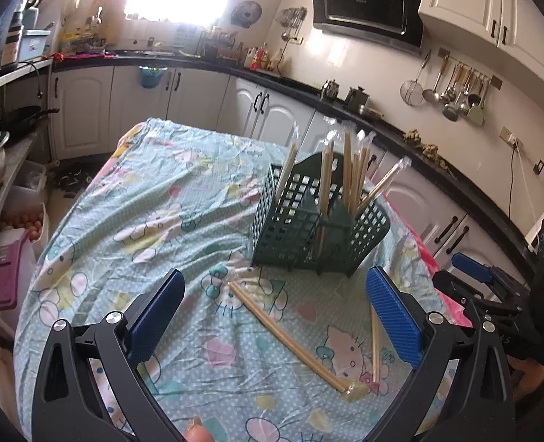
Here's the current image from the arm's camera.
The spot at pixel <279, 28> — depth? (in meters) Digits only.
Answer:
1.508
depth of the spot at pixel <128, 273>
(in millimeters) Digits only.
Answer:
222
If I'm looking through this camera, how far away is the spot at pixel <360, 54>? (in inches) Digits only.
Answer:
44.0
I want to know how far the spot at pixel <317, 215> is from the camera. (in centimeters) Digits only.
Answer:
25.9
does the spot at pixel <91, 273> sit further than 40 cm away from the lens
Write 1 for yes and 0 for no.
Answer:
0
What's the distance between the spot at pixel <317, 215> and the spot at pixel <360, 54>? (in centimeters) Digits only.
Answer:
152.1
